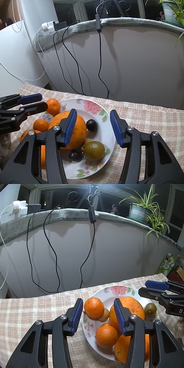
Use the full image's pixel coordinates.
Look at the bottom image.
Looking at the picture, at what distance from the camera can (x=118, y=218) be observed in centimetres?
28.3

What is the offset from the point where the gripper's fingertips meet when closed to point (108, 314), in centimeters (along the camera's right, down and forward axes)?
(2.2, 3.6, 2.5)

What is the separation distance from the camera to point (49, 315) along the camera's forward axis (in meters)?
0.163

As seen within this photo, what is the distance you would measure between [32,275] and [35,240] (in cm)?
16.5

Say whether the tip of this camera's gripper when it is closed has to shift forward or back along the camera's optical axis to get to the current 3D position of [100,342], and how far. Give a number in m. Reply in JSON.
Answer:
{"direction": "back", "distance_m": 0.031}

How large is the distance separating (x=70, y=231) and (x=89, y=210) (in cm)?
10.0

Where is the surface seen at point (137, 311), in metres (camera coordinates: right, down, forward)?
(0.077, 0.061, 0.127)

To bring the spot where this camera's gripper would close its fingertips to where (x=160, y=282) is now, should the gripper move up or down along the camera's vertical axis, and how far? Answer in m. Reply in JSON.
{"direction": "up", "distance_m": 0.024}

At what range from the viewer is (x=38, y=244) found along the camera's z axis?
26.6 cm

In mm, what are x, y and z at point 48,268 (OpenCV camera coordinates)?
(-194, -33, 351)

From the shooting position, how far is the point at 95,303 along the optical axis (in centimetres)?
13.7

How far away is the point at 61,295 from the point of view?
0.692ft

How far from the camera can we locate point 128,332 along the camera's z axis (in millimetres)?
59

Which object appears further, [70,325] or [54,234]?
[54,234]

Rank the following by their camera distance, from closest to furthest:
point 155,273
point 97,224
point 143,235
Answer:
point 97,224 → point 143,235 → point 155,273

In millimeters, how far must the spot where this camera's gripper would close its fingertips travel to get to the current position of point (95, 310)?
18

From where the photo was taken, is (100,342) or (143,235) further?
(143,235)

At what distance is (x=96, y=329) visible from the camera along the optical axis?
0.459ft

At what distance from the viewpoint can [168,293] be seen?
0.253 meters

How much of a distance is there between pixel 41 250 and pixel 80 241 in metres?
0.155

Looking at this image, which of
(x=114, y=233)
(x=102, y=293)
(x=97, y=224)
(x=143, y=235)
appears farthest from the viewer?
(x=143, y=235)

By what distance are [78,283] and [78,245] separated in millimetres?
217

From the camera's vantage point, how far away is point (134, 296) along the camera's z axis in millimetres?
202

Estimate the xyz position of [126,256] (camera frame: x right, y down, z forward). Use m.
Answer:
(0.190, -0.108, 0.447)

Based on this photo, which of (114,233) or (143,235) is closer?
(114,233)

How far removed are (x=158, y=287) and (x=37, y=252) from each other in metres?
0.404

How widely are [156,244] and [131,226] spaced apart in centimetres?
28.7
